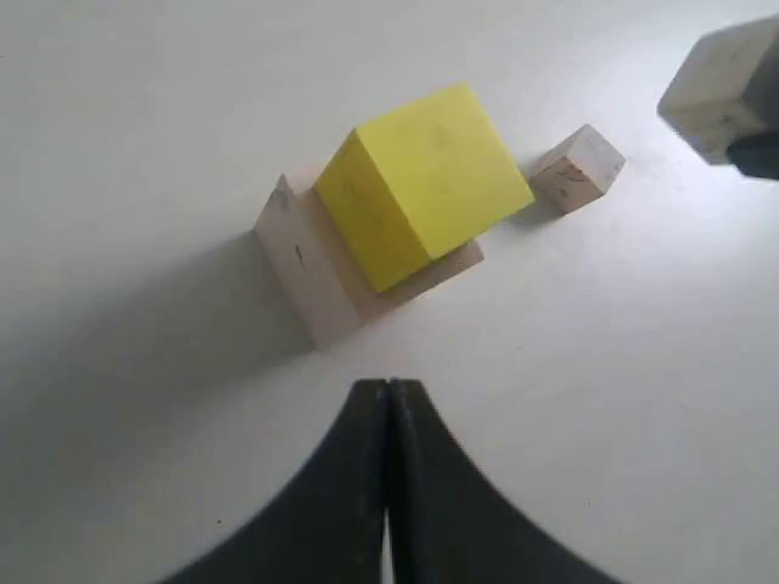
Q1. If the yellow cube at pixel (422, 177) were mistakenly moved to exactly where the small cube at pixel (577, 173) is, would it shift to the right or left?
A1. right

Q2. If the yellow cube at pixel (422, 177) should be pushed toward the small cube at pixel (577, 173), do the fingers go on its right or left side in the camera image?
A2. left

